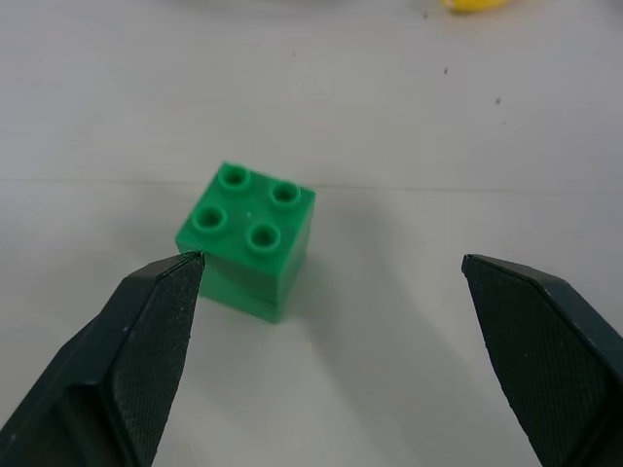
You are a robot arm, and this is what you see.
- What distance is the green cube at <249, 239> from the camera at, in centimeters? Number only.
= 11.5
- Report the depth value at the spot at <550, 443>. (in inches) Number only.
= 2.7
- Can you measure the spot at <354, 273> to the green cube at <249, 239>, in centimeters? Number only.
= 5.5
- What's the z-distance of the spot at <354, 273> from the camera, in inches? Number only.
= 6.1
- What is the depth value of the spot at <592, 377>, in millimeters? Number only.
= 59
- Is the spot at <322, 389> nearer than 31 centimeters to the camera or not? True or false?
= True.
